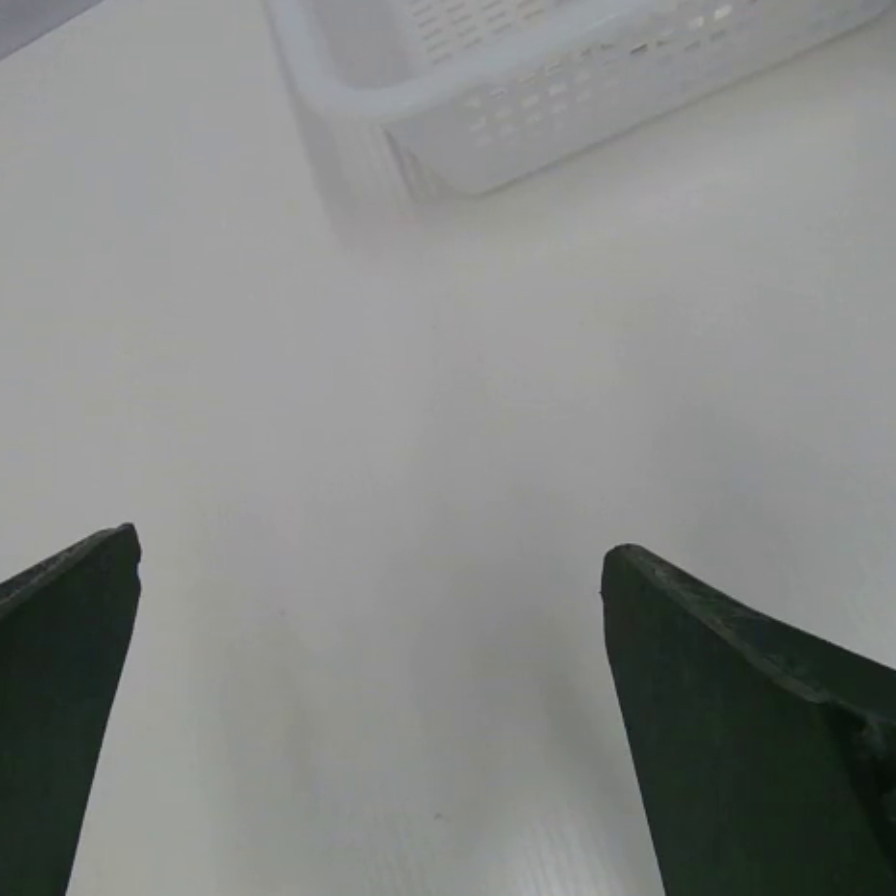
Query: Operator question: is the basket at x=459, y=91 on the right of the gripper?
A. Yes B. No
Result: A. Yes
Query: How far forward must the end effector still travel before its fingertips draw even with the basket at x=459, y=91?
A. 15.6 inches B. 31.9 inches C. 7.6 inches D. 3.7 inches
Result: C. 7.6 inches
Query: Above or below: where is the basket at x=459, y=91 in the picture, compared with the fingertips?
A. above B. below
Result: A. above
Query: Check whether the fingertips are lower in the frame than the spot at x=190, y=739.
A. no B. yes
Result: A. no
